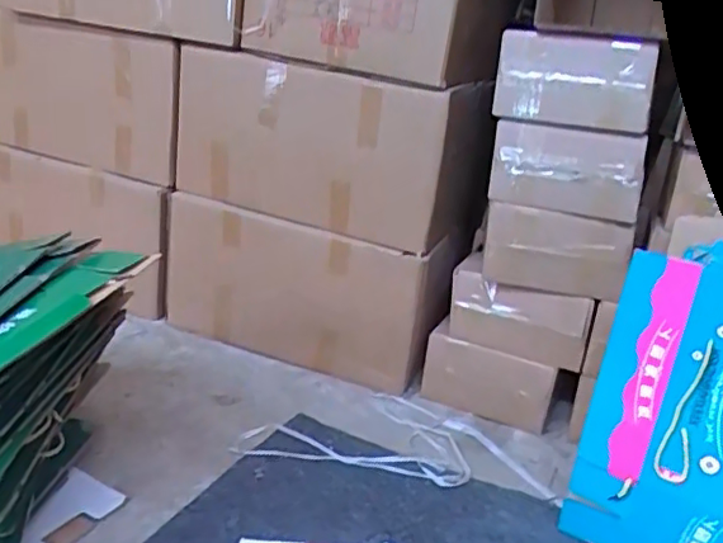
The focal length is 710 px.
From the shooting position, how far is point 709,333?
100.5cm

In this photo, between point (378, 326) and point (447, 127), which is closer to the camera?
point (447, 127)

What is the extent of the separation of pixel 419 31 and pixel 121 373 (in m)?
0.91

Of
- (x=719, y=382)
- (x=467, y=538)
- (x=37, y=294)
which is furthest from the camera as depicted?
(x=467, y=538)

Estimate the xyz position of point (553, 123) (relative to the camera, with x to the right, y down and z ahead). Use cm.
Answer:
(34.3, -26.4, 127.1)

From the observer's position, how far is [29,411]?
2.888 feet

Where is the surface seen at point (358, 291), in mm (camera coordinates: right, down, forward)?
(-7, 42, 1521)

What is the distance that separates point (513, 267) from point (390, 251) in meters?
0.25

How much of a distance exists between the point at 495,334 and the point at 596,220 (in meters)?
0.32

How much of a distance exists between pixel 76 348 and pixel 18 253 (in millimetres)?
157

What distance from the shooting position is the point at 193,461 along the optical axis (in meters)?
1.23

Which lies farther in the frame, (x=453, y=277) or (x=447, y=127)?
(x=453, y=277)

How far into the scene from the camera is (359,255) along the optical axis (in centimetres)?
147.8

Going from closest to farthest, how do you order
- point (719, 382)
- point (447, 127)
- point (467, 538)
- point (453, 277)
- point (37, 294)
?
point (37, 294) < point (719, 382) < point (467, 538) < point (447, 127) < point (453, 277)

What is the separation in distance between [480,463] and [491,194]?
19.84 inches

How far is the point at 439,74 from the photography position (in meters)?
1.23

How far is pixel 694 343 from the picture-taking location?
39.98 inches

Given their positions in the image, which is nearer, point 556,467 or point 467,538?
point 467,538

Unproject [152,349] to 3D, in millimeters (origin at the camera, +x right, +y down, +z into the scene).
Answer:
(-472, 176, 1607)

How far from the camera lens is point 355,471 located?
1.23 m

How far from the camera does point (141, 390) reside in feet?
4.63

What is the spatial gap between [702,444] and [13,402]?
0.93 m

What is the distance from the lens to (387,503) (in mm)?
1167
